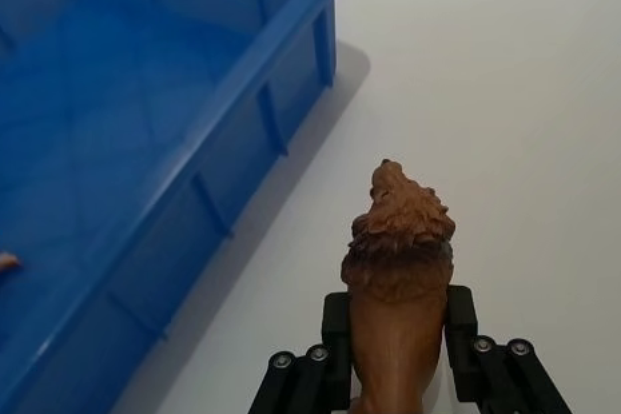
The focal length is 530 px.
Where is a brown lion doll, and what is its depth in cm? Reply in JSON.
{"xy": [398, 263], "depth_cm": 15.5}
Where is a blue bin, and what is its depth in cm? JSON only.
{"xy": [146, 19], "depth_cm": 28.8}
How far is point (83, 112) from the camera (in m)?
0.255
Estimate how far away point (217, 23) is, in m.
0.286
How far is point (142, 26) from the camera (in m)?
0.286
